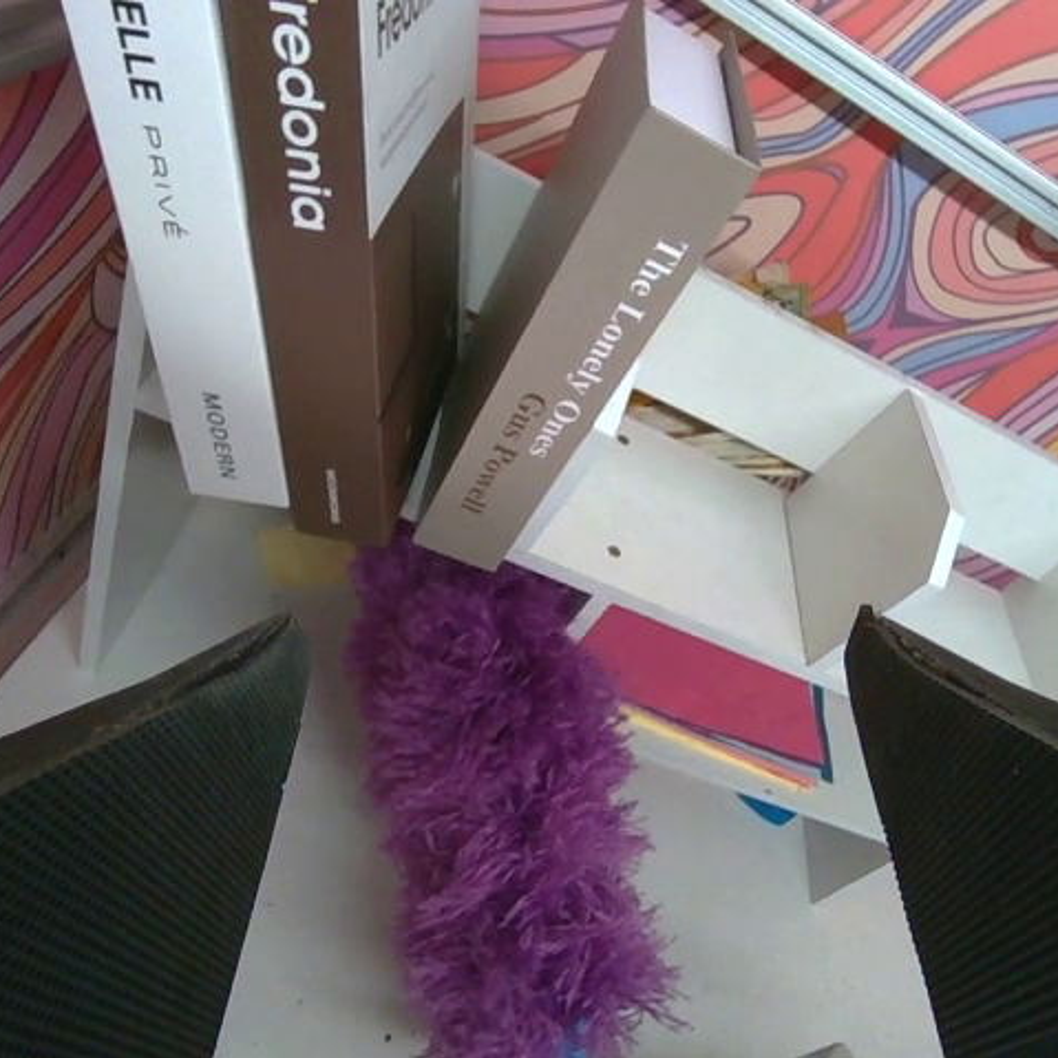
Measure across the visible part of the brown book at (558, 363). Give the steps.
Actual size ≈ 24.8 cm
Edge pixels: (463, 560), (713, 48)
Size in pixels = √((713 − 463)² + (560 − 48)²) = 570 px
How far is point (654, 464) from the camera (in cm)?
53.4
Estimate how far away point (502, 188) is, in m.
0.444
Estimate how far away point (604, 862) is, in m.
0.427
